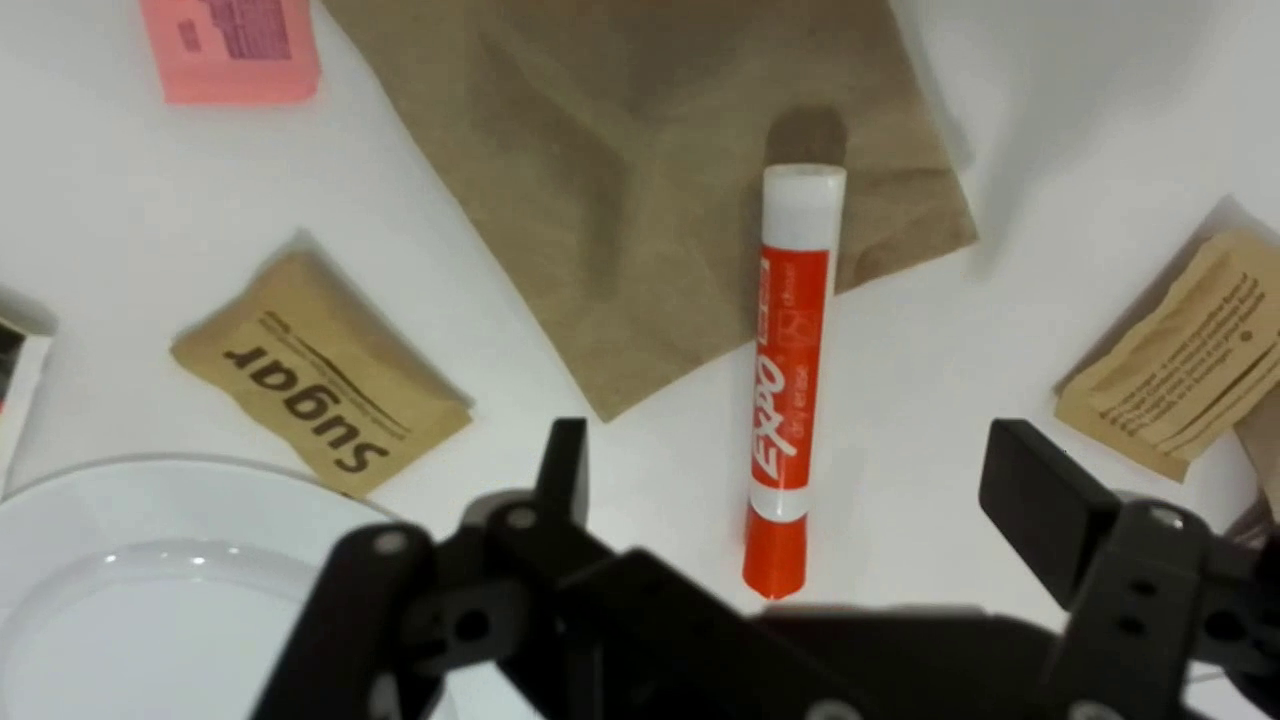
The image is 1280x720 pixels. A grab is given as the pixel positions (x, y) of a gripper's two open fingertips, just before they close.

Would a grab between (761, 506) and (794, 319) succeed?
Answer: No

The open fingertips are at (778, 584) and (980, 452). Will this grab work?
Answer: No

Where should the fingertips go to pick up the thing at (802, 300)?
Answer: [[711, 396], [847, 390]]

